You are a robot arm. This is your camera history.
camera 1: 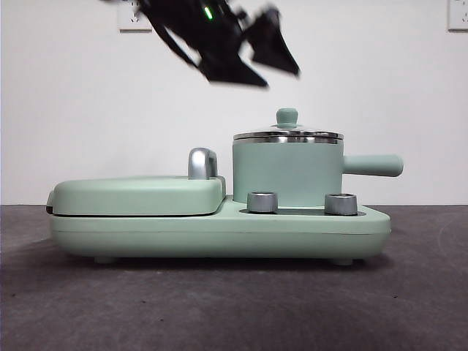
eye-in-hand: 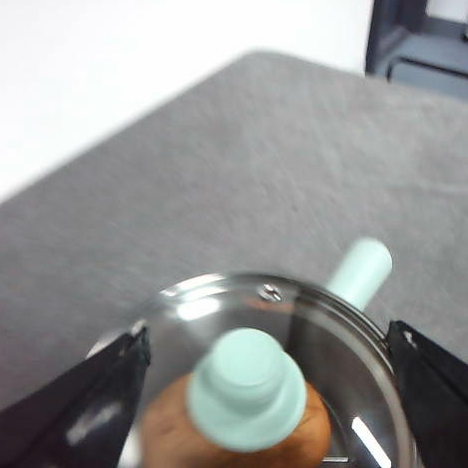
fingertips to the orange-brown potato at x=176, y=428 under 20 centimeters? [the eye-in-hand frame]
Yep.
